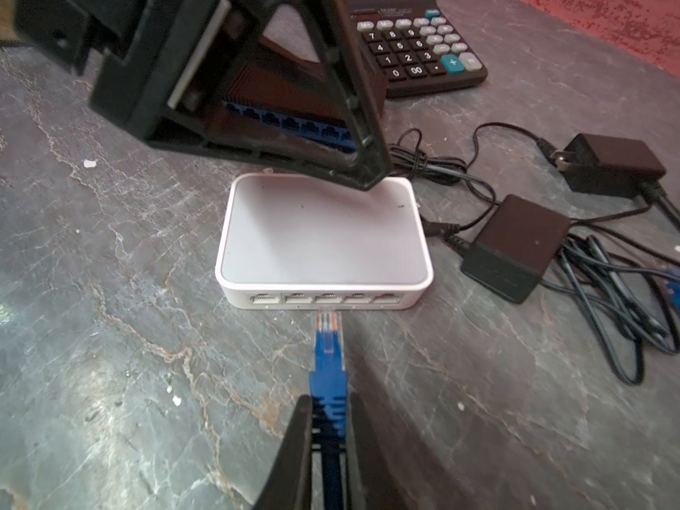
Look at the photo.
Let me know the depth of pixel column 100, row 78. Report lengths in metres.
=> Approximately 0.065m.
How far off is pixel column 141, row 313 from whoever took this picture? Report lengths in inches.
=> Approximately 5.4in.
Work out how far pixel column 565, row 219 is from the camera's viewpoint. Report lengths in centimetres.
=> Approximately 16.4cm.
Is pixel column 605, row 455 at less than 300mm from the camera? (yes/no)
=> Yes.
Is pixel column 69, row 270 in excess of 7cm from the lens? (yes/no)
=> Yes.
